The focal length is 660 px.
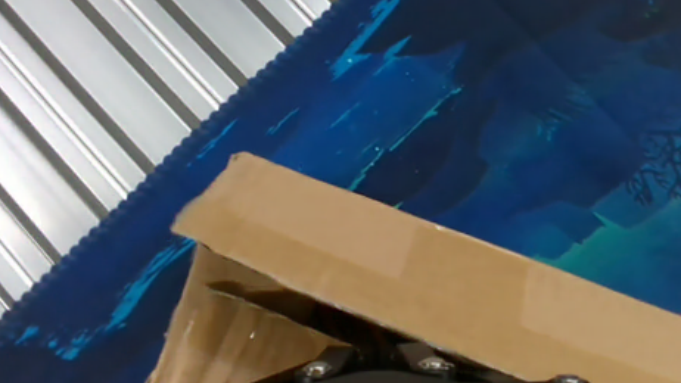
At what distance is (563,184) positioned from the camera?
39.3 centimetres

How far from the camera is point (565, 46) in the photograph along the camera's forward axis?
0.401m

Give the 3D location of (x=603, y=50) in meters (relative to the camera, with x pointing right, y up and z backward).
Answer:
(0.161, 0.086, -0.398)

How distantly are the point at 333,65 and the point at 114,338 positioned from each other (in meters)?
0.214

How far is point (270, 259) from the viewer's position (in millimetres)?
211

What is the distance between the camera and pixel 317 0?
42.3 centimetres

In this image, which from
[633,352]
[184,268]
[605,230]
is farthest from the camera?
[184,268]

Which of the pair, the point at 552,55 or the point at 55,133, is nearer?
the point at 552,55

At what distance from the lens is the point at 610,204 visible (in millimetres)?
389

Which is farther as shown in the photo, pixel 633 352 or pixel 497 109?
pixel 497 109

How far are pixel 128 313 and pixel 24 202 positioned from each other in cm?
9.8

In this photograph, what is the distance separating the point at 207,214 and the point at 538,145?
0.802ft

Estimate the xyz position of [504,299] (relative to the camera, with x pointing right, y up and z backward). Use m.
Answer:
(0.055, -0.036, -0.220)

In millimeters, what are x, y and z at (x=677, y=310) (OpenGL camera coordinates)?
(196, -69, -379)

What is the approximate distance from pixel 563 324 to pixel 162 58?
31.1 cm

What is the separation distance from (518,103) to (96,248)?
0.274m

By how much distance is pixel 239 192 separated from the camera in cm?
22.9

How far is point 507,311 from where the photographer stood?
0.217m

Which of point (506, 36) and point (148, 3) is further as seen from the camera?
point (148, 3)

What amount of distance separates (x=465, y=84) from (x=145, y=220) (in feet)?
0.704

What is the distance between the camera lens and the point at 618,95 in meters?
0.395

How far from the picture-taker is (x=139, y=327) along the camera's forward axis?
0.414 m

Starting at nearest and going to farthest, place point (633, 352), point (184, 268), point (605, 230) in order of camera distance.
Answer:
point (633, 352) < point (605, 230) < point (184, 268)
